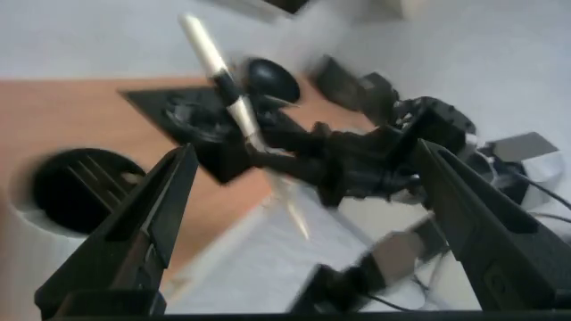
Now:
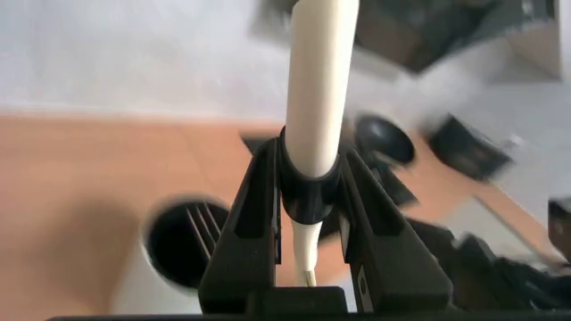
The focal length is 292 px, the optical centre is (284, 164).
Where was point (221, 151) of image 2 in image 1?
[98, 107]
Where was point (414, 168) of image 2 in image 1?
[302, 106]
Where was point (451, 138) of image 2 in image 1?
[330, 77]
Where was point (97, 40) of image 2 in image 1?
out of view
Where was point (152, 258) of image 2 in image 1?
[35, 210]
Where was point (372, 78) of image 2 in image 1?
[252, 18]
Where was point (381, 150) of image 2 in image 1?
[271, 92]
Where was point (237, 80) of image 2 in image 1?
[99, 22]
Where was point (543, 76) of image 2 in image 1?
[394, 15]
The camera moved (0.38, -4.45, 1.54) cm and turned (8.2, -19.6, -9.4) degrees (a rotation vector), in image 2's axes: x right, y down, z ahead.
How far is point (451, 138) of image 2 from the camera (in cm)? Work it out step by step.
In image 1: (330, 77)
Lens distortion: small
With the camera's turn undone = (330, 77) rotated by (-8.2, 19.6, 9.4) degrees = (451, 131)
Disparity in y = 131 - 138 = -7 px, too small to triangulate
Depth ~ 165.5 cm
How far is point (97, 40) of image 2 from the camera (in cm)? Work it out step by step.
In image 1: out of view, so can't triangulate
Depth ~ 57.1 cm
